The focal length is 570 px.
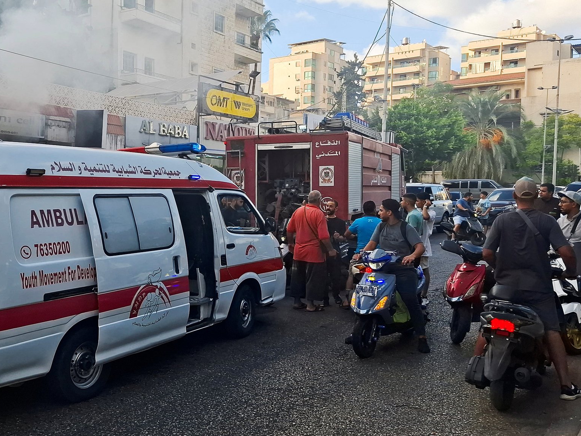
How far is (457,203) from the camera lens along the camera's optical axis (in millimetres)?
13630

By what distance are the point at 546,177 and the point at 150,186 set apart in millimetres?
48531

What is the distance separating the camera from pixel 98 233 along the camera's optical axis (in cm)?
440

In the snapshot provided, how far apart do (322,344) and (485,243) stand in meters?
2.34

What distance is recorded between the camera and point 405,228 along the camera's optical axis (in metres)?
5.95

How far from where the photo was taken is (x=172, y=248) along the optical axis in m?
5.20

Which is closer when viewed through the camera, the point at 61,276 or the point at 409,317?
the point at 61,276

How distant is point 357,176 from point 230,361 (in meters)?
6.24

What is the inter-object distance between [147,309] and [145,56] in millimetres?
26479

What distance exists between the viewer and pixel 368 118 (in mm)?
41638

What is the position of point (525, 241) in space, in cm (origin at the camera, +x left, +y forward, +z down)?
(-172, 428, 17)

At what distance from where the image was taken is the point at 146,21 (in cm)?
2758

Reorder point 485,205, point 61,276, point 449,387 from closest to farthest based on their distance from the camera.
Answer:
point 61,276 → point 449,387 → point 485,205

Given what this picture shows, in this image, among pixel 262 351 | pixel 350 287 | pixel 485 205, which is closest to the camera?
pixel 262 351

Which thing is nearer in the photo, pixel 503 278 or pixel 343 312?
pixel 503 278

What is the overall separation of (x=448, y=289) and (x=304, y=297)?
291 cm

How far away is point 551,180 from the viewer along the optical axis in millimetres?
47495

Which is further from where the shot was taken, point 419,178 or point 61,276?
point 419,178

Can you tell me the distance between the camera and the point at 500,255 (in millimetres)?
4401

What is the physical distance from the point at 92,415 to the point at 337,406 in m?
1.87

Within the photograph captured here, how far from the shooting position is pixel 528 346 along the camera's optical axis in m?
4.24

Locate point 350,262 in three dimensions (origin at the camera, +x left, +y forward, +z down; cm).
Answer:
(-88, 849, 66)

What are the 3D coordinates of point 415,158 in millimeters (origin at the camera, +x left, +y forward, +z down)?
(-8015, 36960, -3829)
